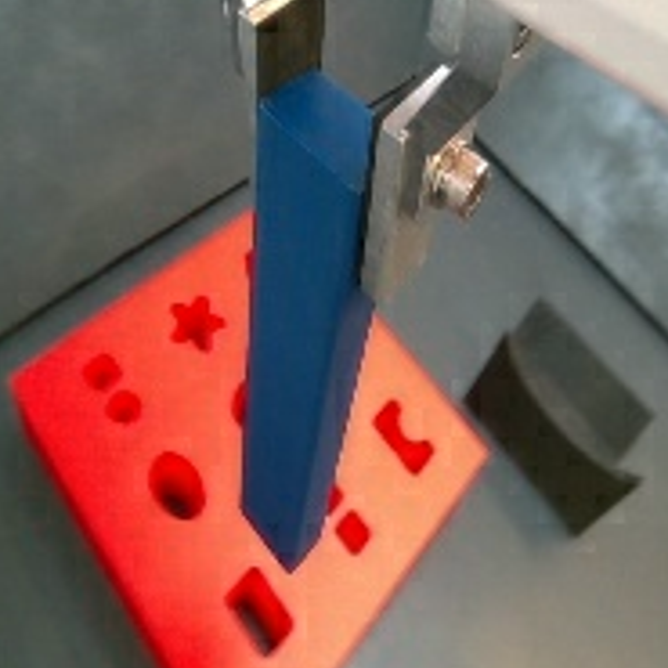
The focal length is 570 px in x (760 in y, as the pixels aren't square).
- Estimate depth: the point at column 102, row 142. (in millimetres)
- about 433 millimetres
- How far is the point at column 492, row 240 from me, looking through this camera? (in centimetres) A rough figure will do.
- about 59 centimetres
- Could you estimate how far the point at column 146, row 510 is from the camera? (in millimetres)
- about 327 millimetres
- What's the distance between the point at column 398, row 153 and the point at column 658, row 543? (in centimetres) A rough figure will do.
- about 47 centimetres
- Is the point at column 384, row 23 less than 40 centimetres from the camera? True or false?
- false
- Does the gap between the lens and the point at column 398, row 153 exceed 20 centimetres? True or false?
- false
